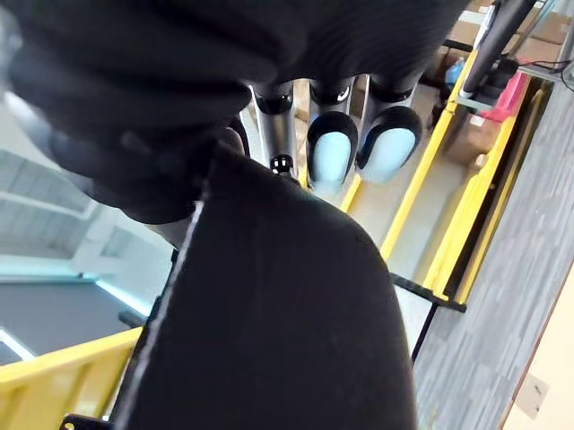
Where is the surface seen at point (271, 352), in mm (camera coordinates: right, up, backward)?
(-2, -28, -60)

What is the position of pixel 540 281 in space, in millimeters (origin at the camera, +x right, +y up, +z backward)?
(1120, -244, -1161)

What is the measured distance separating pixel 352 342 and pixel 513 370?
1.526m

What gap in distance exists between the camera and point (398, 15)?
4.8cm

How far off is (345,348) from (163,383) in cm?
4.1

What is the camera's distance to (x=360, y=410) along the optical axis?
6.0 cm

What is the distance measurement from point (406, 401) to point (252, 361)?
0.039 m

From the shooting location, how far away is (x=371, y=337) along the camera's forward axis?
0.220ft

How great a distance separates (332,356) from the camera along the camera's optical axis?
6.4 centimetres

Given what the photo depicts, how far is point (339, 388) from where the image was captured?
62 millimetres

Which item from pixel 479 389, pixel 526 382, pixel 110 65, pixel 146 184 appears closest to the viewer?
pixel 110 65

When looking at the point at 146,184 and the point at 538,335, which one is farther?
the point at 538,335

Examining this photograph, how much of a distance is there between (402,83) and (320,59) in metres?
0.030

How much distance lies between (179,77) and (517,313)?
1663 millimetres

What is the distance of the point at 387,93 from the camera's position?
99mm

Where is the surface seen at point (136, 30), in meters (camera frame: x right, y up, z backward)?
(-0.019, 0.025, -0.035)

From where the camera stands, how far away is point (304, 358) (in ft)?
0.205

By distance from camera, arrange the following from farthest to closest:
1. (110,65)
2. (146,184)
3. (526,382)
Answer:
(526,382) > (146,184) > (110,65)

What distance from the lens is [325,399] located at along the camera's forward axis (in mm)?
60

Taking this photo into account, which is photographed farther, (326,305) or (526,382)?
(526,382)

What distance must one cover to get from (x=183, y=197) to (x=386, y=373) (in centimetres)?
6.7

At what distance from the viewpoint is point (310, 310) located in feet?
0.208

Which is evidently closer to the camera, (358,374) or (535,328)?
(358,374)
